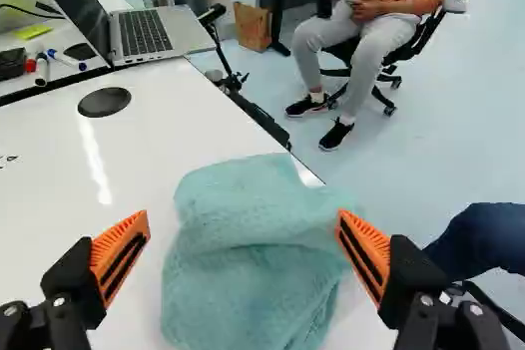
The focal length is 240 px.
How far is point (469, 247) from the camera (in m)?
0.549
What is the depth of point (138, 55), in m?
0.495
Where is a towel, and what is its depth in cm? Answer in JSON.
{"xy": [247, 284], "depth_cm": 17.9}
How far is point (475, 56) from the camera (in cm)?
217.0
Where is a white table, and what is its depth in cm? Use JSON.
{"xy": [2, 254], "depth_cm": 24.1}
